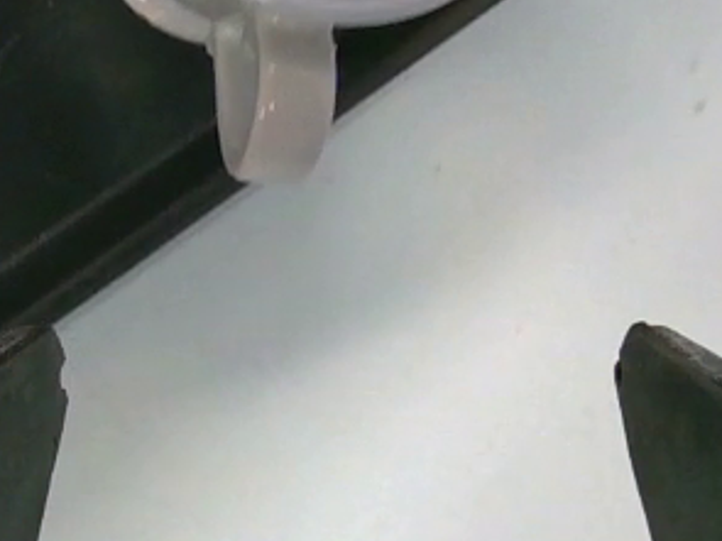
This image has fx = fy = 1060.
At what distance from the camera does point x=106, y=113 appear?

9.9 inches.

Which is the far one, point x=358, y=184 or point x=314, y=15?

Point x=358, y=184.

I need to know: is point x=718, y=280 nearer the camera than point x=348, y=13 is?

Nope.

Length of the straight line joining point x=314, y=15 and point x=334, y=478?

5.5 inches.

Depth reading at point x=334, y=478?

10.8 inches.

What's the distance to point x=397, y=263 from the camera position?

11.0 inches.

